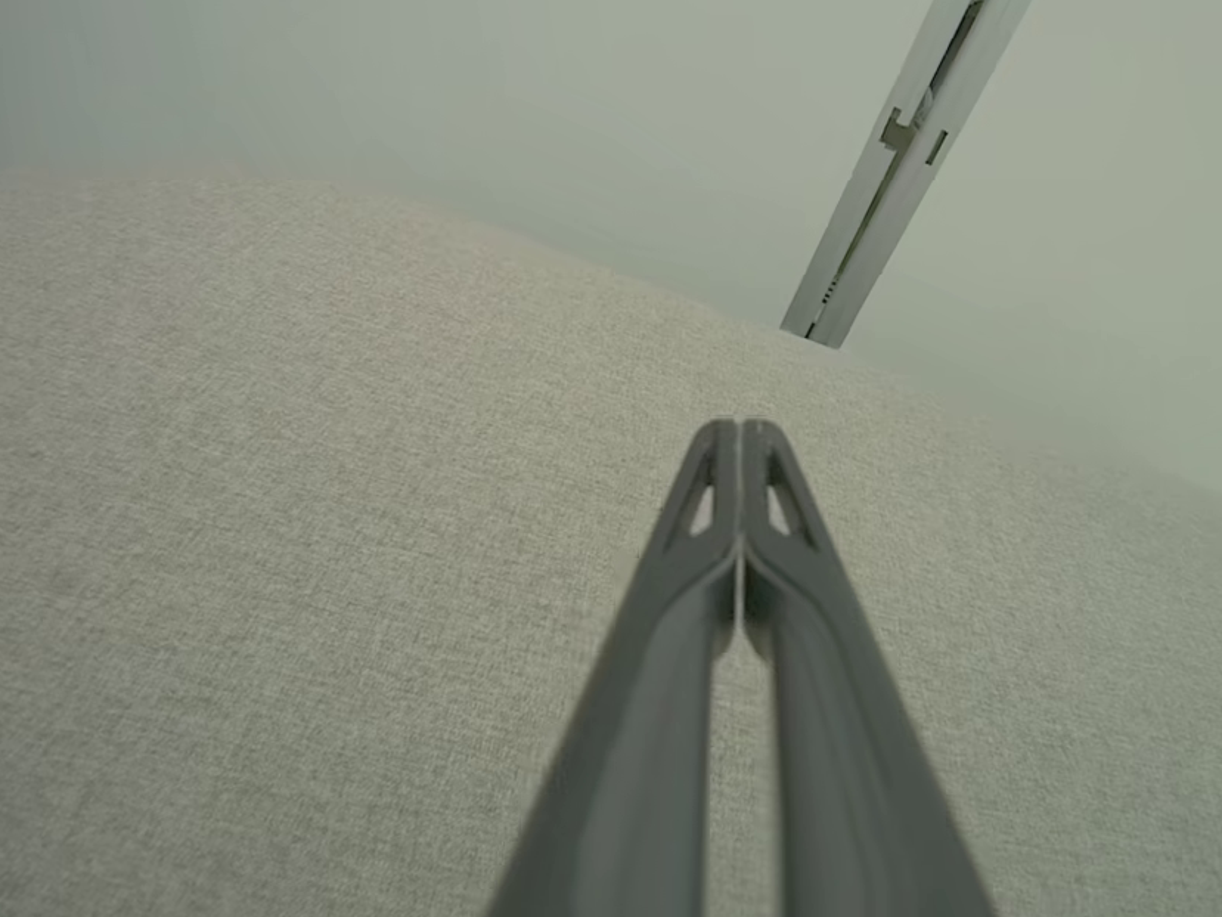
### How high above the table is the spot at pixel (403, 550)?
~0.0 centimetres

